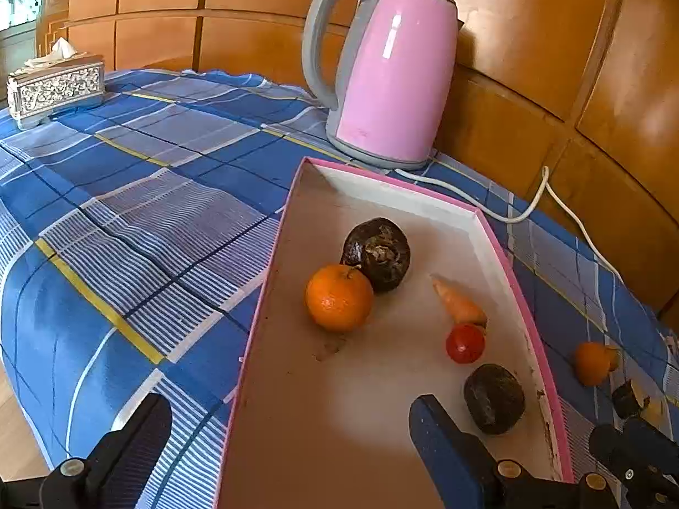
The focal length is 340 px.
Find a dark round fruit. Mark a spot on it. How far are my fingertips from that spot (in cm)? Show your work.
Where the fingertips would meet: at (288, 391), depth ≈ 13.1 cm
Dark round fruit: at (377, 253), depth ≈ 20.9 cm
Ahead = object depth - fingertip depth = 20.9 - 13.1 = 7.8 cm
Right of the fingertips ≈ 5.6 cm
Down from the fingertips ≈ -6.6 cm
Straight-line distance = √(ahead² + right² + down²) = √(7.8² + 5.6² + (-6.6)²) = 11.7 cm
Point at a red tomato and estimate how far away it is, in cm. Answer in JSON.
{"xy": [464, 343], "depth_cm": 18.8}
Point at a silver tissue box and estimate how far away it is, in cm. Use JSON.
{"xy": [55, 90], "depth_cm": 37.0}
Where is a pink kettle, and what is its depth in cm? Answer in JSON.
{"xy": [384, 72], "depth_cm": 30.5}
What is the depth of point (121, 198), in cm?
26.7
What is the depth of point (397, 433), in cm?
16.4
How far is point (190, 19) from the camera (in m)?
0.562
